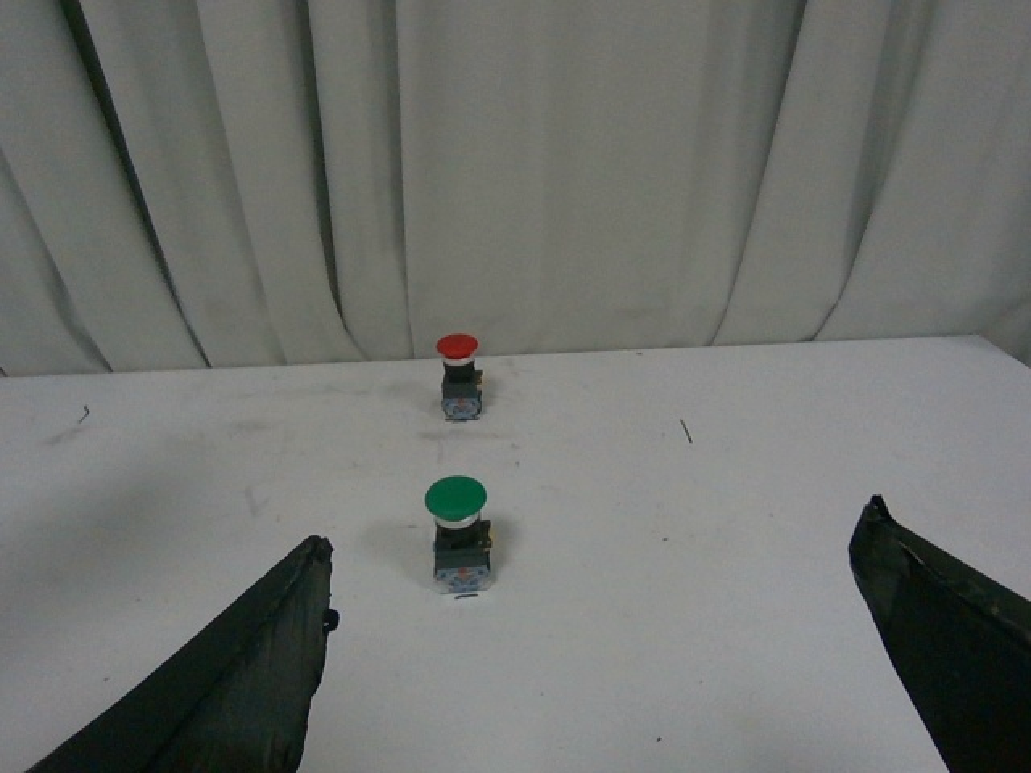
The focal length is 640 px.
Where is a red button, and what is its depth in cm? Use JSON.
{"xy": [456, 347], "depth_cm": 57.7}
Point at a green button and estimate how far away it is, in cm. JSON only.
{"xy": [456, 498], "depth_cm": 39.1}
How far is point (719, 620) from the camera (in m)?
0.403
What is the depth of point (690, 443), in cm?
56.8
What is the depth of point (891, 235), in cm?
63.3
